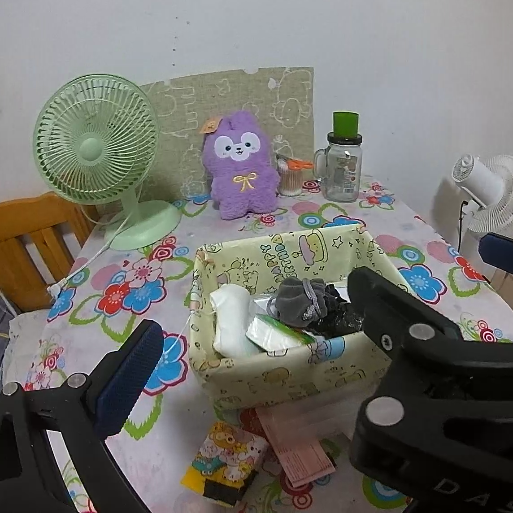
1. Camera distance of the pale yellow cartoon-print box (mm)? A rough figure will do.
Maybe 191 mm.
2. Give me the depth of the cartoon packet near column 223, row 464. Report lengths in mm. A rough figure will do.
I'd estimate 172 mm.
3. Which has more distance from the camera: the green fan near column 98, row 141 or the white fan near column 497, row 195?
It's the white fan.
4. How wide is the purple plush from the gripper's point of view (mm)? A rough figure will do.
It's about 127 mm across.
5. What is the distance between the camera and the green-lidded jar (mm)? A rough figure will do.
I'd say 530 mm.
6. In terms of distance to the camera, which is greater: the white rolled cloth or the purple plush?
The purple plush is deeper.
